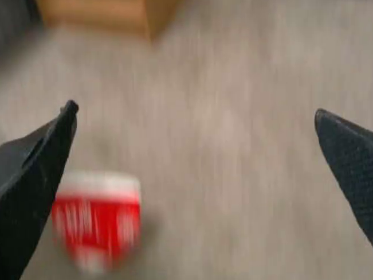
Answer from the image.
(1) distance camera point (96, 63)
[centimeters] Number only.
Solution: 65.3
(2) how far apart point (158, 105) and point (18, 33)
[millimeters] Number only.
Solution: 565
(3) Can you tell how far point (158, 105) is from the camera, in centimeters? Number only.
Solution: 53.5
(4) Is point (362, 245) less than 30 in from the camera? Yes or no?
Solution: yes
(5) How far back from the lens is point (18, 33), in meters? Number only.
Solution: 0.810
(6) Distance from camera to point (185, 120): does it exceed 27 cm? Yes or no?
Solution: yes
